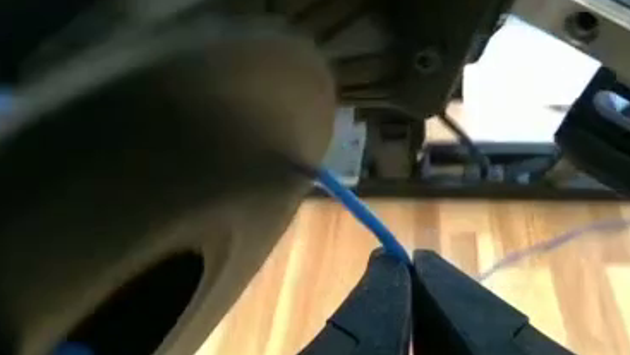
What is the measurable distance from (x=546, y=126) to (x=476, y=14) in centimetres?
54.4

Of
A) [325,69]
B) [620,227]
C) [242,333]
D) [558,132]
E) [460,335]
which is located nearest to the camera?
[460,335]

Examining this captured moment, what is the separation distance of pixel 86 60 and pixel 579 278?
450mm

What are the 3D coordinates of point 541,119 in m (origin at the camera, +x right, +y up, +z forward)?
(0.258, 0.066, 0.617)

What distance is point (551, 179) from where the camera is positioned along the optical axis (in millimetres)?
502

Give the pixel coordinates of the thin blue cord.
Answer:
(361, 215)

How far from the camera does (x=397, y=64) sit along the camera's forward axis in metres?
0.120

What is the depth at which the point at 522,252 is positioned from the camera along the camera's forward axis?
0.462 meters

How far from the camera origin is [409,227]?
504 millimetres

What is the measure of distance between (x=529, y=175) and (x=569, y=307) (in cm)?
14.1

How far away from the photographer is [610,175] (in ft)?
0.392

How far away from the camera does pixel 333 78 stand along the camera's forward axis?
11.2 cm

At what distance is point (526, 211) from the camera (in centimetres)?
50.4

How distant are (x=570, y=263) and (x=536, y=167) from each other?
0.341 ft

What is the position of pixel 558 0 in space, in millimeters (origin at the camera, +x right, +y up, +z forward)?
(48, 35, 108)

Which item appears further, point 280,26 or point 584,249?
point 584,249

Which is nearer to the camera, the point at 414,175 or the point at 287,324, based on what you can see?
the point at 287,324

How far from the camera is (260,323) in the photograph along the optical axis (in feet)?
1.431
